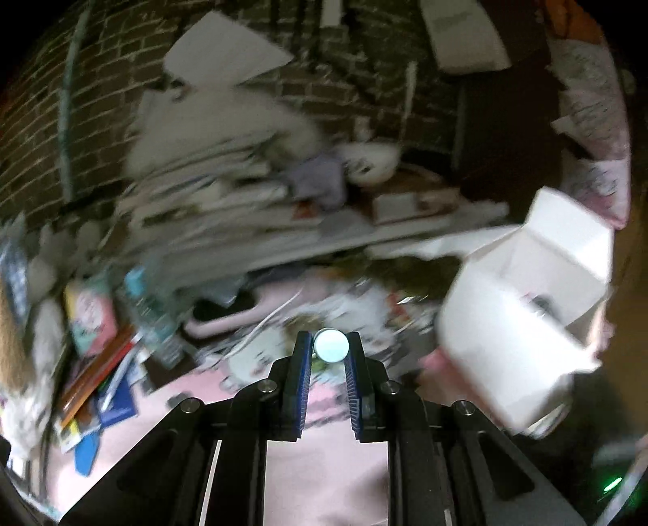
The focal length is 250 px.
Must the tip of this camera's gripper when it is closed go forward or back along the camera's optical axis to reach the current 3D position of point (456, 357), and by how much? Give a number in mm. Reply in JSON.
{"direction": "forward", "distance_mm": 39}

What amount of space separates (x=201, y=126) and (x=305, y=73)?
33.1 cm

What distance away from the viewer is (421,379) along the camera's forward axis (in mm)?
240

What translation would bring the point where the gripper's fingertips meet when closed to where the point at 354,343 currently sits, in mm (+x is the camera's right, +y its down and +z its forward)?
(14, -4, -20)

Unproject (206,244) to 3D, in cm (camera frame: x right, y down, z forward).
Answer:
(-15.5, -4.2, 30.1)

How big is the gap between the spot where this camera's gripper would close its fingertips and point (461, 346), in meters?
0.116

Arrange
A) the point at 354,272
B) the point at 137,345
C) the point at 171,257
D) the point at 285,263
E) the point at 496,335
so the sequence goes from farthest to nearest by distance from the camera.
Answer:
the point at 354,272 > the point at 285,263 > the point at 171,257 > the point at 137,345 > the point at 496,335

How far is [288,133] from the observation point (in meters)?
0.398

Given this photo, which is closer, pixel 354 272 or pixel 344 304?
pixel 344 304

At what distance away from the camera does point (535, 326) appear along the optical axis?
0.402ft

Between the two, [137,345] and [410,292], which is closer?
[137,345]

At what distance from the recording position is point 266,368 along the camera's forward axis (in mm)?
249

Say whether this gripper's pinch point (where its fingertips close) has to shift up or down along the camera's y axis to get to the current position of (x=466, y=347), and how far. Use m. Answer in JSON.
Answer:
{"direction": "down", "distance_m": 0.020}

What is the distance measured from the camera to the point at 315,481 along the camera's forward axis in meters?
0.149

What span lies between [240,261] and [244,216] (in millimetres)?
68

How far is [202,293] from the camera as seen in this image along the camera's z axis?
10.79 inches

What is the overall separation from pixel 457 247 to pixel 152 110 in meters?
0.575

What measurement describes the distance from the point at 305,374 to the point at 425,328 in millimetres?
258

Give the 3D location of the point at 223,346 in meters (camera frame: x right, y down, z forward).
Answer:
(-0.117, 0.082, 0.267)

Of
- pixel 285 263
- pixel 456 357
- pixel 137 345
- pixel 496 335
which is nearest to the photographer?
pixel 496 335

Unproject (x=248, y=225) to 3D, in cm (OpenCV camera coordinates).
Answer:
(-9.9, -6.7, 31.5)

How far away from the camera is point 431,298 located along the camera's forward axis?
34.8 cm

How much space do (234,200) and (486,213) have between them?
0.507 meters

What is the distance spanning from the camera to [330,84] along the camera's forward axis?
1.643 feet

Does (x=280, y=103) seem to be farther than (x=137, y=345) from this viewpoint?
Yes

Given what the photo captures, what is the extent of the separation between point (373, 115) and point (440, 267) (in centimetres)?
47.1

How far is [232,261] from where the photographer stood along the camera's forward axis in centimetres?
29.5
